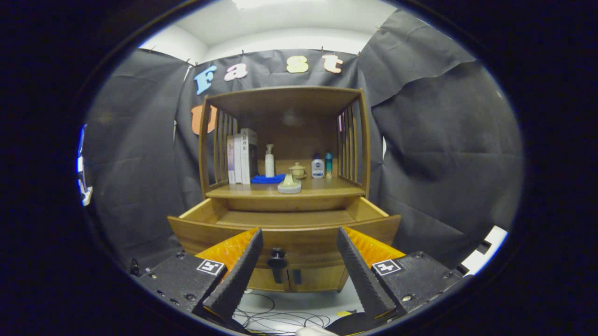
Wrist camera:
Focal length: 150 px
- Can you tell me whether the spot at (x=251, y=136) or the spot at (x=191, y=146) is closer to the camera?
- The spot at (x=251, y=136)
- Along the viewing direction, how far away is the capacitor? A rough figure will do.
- Not visible
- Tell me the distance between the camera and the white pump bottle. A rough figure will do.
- 72 centimetres
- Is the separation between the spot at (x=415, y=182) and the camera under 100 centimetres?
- Yes
